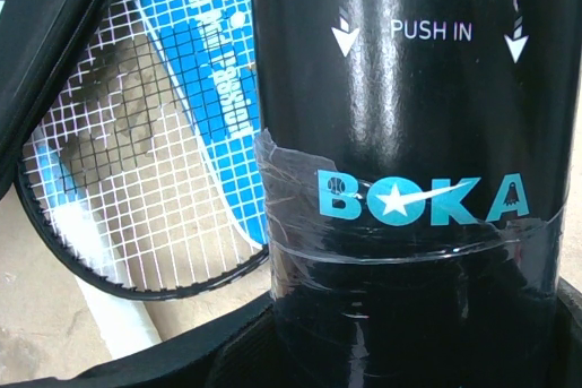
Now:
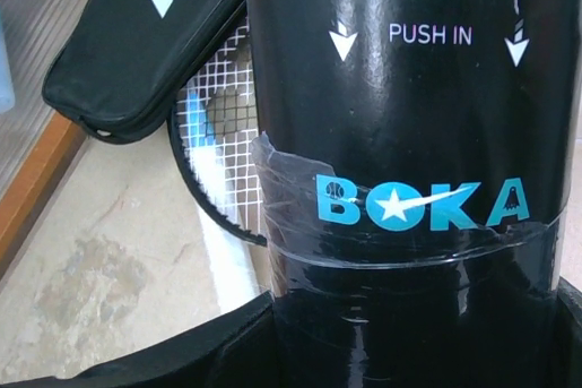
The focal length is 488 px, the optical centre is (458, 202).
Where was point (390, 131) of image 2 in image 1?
moved
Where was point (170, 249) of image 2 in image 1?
[60, 320]
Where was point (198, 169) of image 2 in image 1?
[63, 230]
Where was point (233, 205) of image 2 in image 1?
[112, 262]
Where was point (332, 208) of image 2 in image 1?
moved
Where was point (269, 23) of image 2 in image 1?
on the gripper
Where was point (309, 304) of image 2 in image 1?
on the gripper
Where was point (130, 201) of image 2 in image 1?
[4, 277]
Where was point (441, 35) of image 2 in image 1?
moved
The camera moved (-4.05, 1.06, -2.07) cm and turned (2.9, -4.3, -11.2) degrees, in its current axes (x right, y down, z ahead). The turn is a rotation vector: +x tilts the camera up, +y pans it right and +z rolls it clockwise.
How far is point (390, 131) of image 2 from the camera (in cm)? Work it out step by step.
In image 1: it moved, so can't triangulate
Depth ~ 7.3 cm
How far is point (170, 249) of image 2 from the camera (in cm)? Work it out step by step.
In image 1: (60, 320)
Lens distortion: too large to triangulate
Depth ~ 36.4 cm
